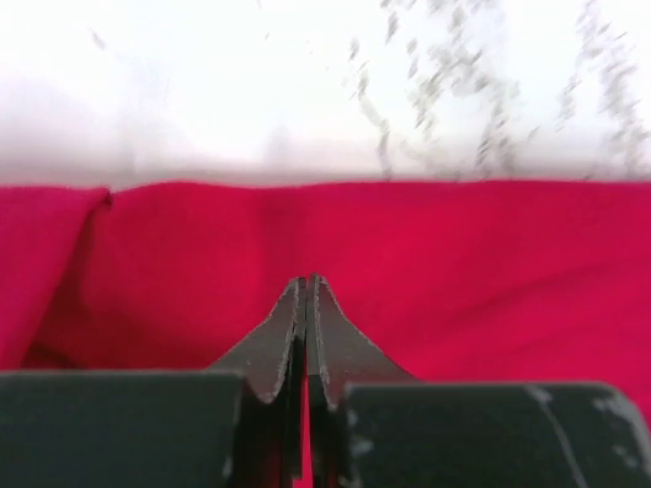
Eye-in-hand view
<question>Out of pixel (3, 298) and pixel (128, 301), which is closer in?</question>
<answer>pixel (3, 298)</answer>
<question>What's the z-distance of pixel (278, 38) from the camera in millimetres?</question>
<answer>170 mm</answer>
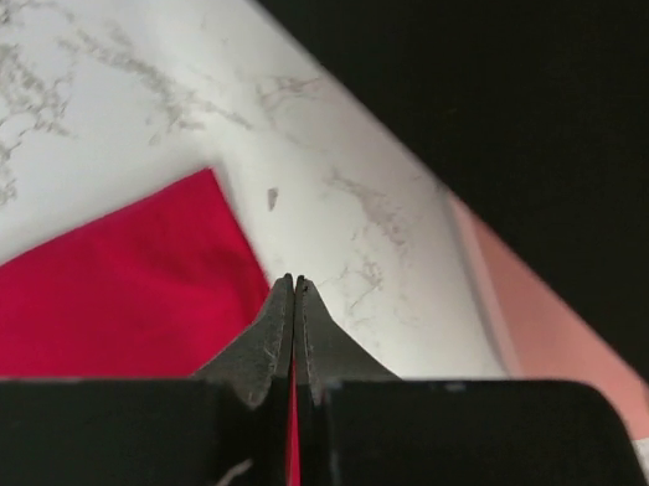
<question>Out of pixel (246, 167) and pixel (214, 367), which is closer in?</question>
<answer>pixel (214, 367)</answer>
<question>What's the z-distance of pixel (273, 181) from the camera in millimetres?</question>
<answer>293 mm</answer>
